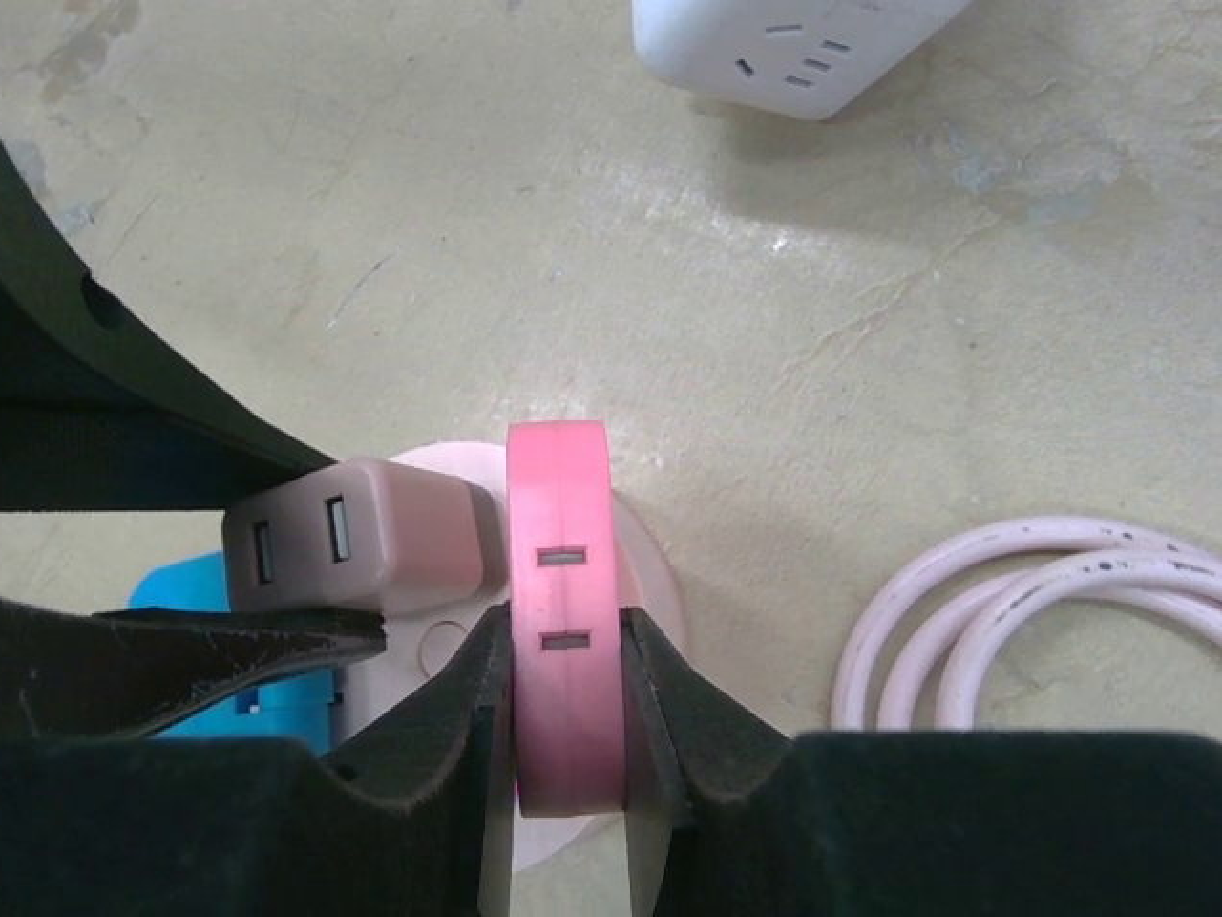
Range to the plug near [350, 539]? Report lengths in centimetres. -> I'd say 15.1 cm.
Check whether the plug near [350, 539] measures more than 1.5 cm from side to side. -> Yes.
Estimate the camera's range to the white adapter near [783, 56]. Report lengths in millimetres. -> 177 mm or so.
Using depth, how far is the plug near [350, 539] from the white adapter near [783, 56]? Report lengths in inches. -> I'd say 5.3 in.
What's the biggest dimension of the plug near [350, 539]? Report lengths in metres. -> Roughly 0.050 m at its longest.
